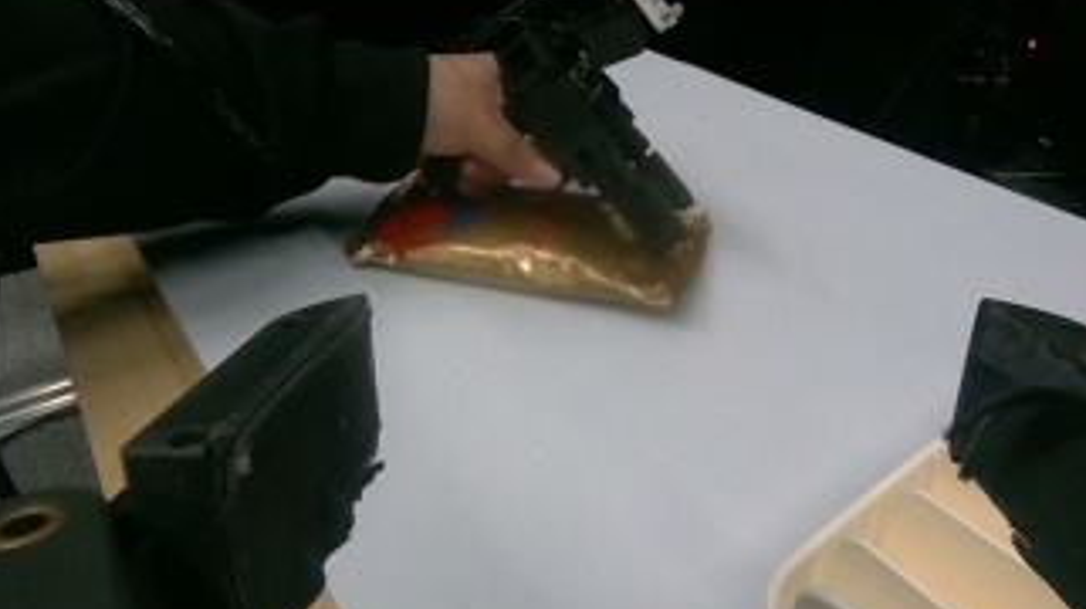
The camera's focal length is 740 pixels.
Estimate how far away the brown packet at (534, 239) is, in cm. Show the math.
Real size ~ 19.3 cm
Edge pixels: (370, 218), (699, 261)
Size in pixels = sqrt((699 - 370)**2 + (261 - 218)**2) = 332 px
Depth = focal length * real size / size in pixels = 740 * 19.3 / 332 = 43.0 cm
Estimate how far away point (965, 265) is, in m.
0.43
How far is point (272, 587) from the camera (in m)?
0.07
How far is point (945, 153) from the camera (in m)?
1.76
